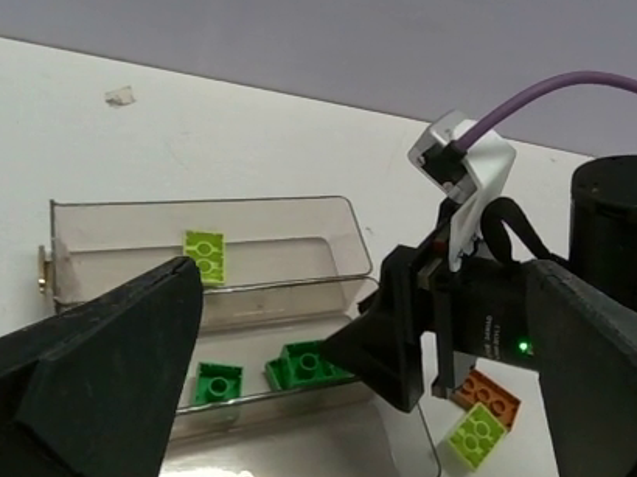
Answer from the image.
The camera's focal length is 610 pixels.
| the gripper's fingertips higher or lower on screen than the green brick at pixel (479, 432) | higher |
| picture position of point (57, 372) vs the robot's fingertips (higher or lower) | lower |
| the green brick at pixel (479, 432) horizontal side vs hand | right |
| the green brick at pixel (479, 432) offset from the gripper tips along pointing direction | 8.5 cm |
